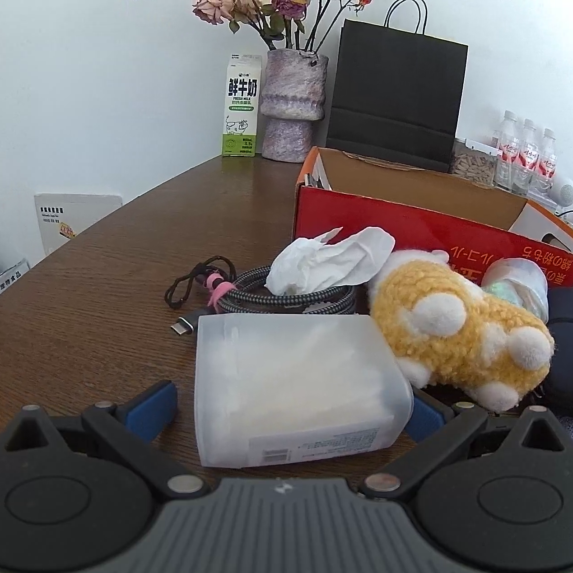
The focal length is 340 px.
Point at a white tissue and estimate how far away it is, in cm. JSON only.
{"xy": [309, 266], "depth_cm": 18.6}
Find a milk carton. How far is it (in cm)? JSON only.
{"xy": [243, 68], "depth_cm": 56.8}
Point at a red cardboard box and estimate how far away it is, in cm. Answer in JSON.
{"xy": [424, 198], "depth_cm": 41.9}
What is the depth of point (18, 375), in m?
0.148
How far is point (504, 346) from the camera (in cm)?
12.8
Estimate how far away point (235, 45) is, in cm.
61.1
